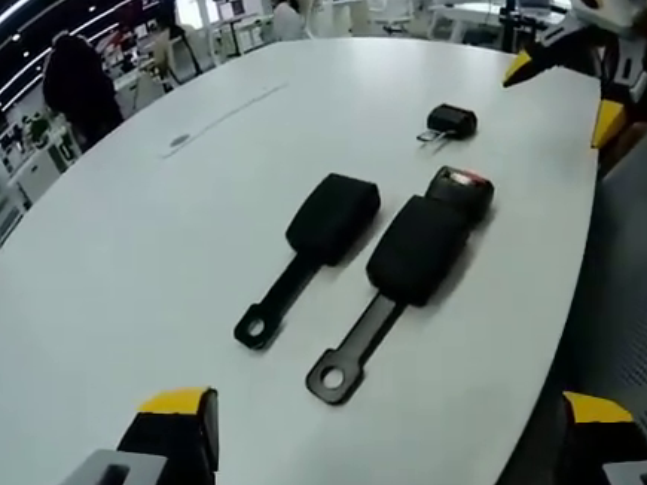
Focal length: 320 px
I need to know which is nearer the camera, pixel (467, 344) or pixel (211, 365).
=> Pixel (467, 344)
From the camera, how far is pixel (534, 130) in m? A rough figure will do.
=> 0.32 m
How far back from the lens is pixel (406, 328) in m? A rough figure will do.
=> 0.19 m
